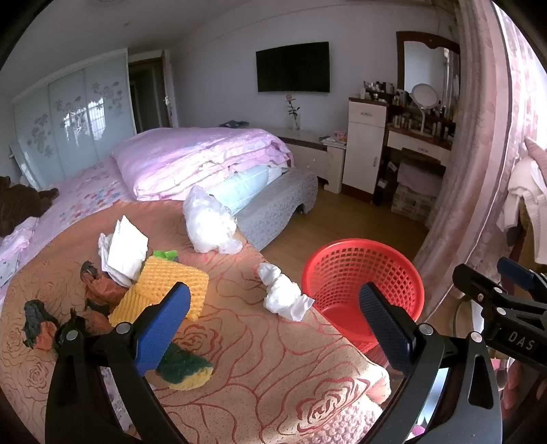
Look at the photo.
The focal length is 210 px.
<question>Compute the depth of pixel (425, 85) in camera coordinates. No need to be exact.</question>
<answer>857 millimetres</answer>
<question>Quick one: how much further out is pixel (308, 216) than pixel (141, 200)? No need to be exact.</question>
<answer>739 millimetres</answer>
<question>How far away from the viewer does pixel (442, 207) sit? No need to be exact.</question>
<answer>635 millimetres</answer>
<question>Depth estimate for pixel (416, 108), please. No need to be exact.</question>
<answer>1105 millimetres</answer>
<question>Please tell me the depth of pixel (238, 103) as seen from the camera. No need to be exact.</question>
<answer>2429 millimetres</answer>
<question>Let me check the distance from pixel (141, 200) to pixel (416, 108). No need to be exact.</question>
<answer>1789 millimetres</answer>
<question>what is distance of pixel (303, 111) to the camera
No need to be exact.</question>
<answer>1908 millimetres</answer>
